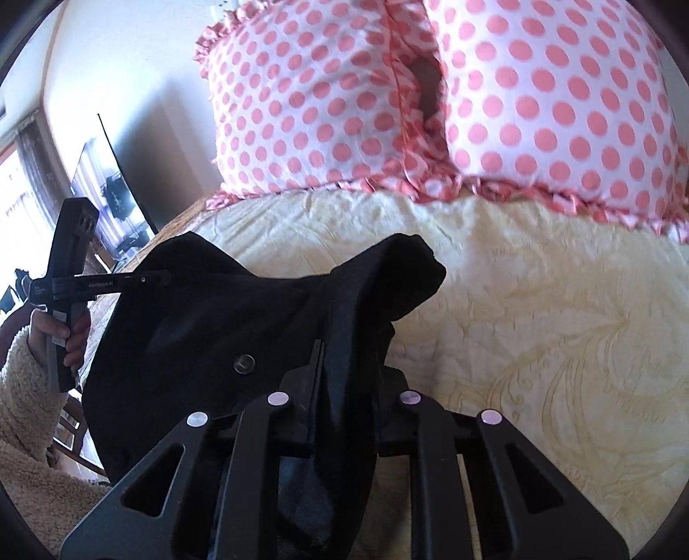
Relative to the camera, the bedspread @ x=538, y=323 sits at a depth of 149 millimeters.
The image puts the surface at x=245, y=166 at a depth of 446 millimeters.
From the viewpoint, the surface at x=141, y=201 is farther than the surface at x=236, y=134 by approximately 363 millimeters.
The surface at x=194, y=229 sits deeper in the scene than the surface at x=304, y=411, by 400 millimeters.
The range from the camera to the surface at x=506, y=407 is 119 millimeters.
Along the camera's viewing axis, the surface at x=546, y=216 is 227 millimeters out.
The real-world distance between the bedspread @ x=538, y=323 and the surface at x=304, y=411 is approximately 168 millimeters.
